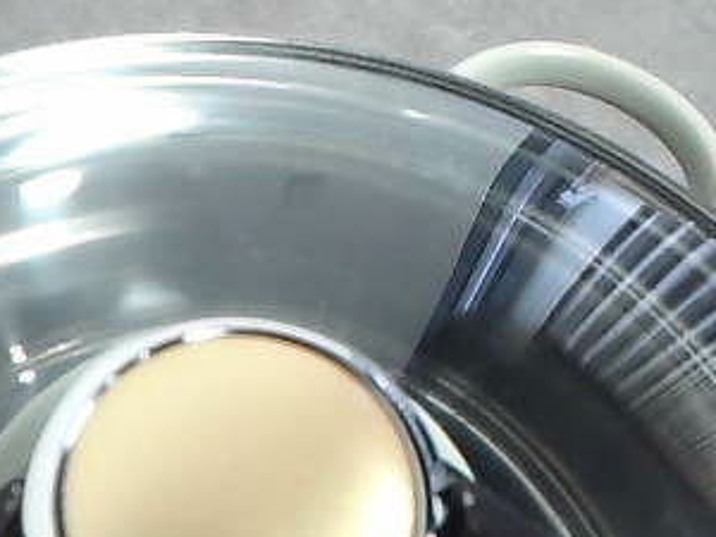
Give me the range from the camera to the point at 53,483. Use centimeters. 10 cm
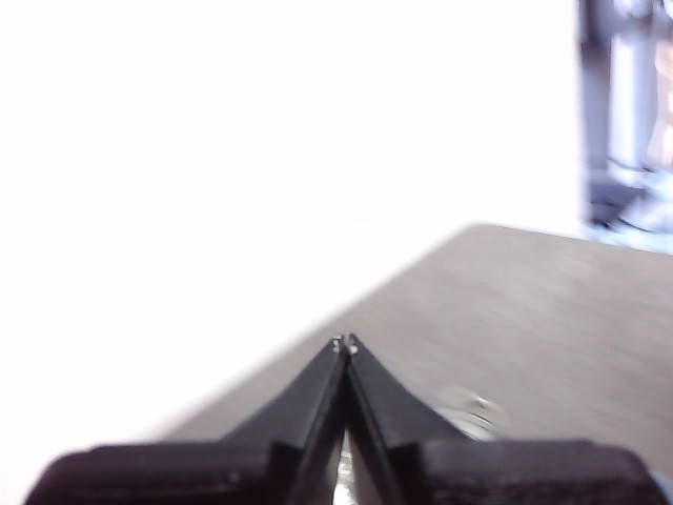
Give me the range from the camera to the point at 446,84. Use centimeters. 113 cm
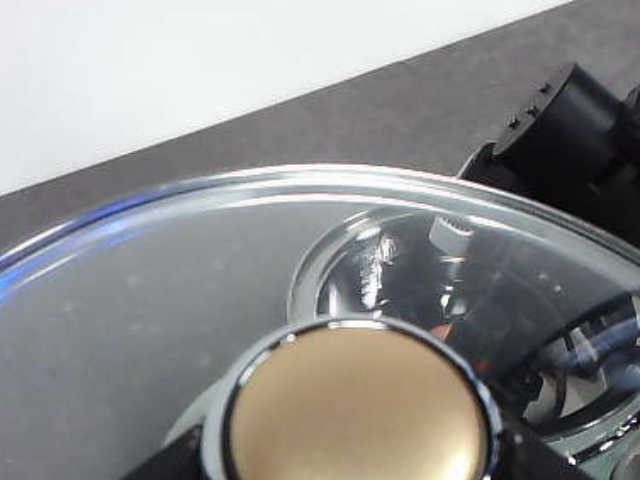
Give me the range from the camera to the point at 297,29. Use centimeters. 92 cm
